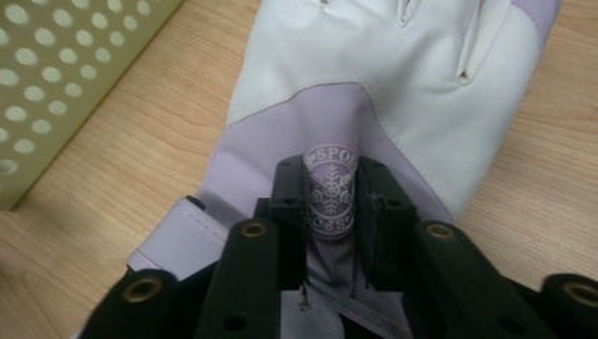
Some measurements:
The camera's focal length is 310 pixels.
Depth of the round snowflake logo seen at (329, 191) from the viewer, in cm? That's 8.9cm.
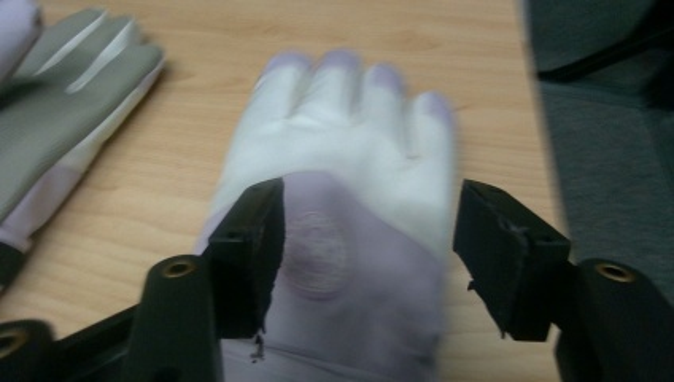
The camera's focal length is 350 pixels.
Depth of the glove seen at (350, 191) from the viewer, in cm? That's 11.9cm.
